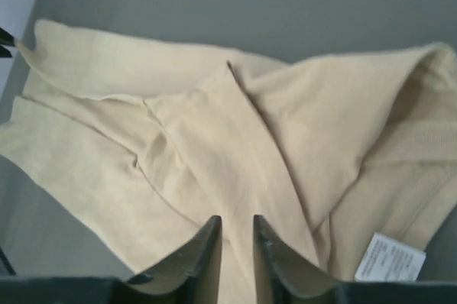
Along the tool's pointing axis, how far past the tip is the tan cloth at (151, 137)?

approximately 16.1 centimeters

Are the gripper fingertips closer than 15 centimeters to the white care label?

yep

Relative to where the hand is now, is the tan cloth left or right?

left

